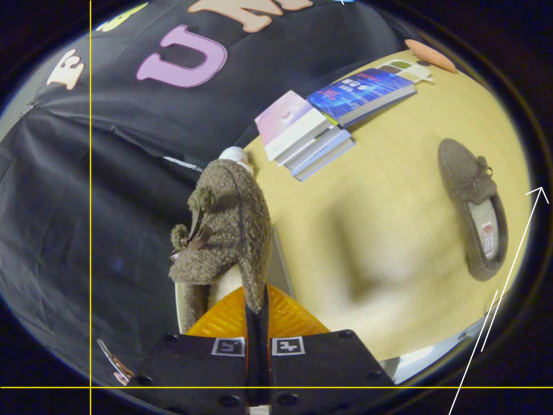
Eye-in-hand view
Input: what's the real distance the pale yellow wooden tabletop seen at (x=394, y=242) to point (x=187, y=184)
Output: About 84.6 cm apart.
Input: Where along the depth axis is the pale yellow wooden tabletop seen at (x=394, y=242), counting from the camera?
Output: It's 24.9 cm away.
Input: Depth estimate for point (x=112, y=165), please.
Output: 52.8 cm, roughly.
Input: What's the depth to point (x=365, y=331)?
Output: 21.1 cm or so.
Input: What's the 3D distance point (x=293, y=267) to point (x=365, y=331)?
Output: 19.6 cm or so.
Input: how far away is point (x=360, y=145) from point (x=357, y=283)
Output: Best guess: 29.5 cm.
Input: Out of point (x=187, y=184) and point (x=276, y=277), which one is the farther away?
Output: Point (x=187, y=184), I'd say.
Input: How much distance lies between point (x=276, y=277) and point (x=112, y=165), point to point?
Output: It comes to 76.3 cm.
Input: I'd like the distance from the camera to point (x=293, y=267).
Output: Looks like 34.5 cm.
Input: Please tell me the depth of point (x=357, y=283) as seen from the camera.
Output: It's 25.9 cm away.
